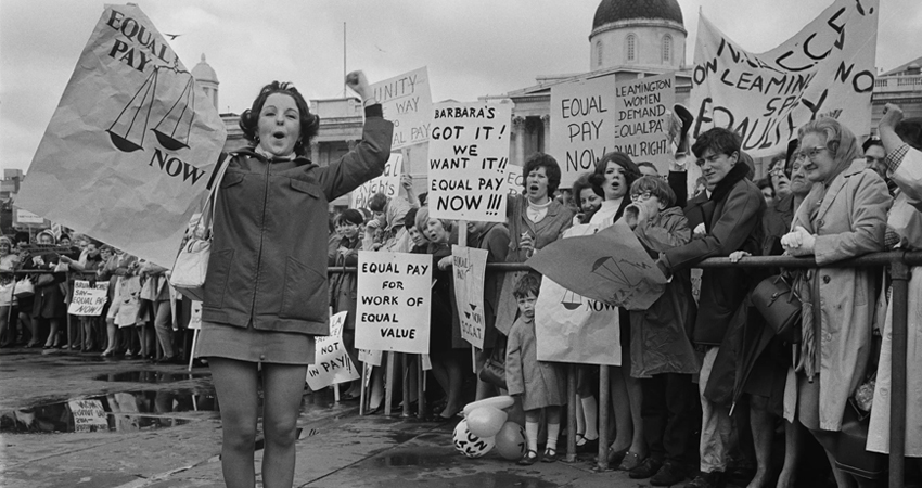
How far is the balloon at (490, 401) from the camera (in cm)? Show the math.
Edges: (462, 408), (514, 401)
Actual size ≈ 37.7 cm
Size in the image = √((514 - 462)² + (408 - 401)²) = 52 px
Focal length ≈ 890 px
Distance = focal length × actual size / size in the image = 890 × 37.7 / 52 = 645.2 cm
